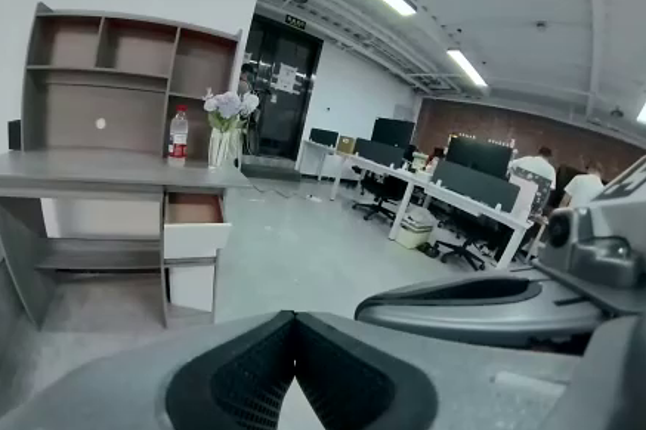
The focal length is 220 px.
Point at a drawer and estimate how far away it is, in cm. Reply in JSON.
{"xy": [197, 228], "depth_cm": 62.5}
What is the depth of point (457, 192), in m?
1.836
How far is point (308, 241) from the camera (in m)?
2.031
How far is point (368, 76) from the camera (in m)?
4.398
